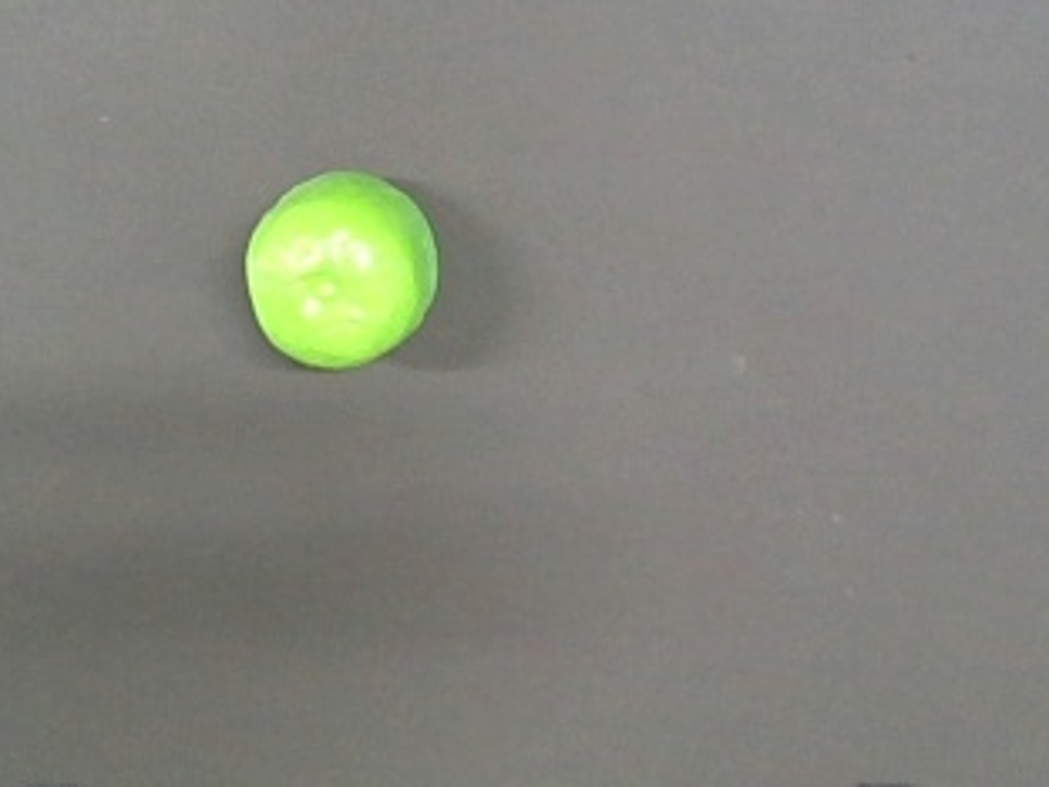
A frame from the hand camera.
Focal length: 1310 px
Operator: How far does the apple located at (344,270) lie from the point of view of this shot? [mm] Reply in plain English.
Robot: The apple located at (344,270) has a depth from the camera of 492 mm.
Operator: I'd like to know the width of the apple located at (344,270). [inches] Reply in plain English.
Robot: The estimated width of the apple located at (344,270) is 3.1 in.
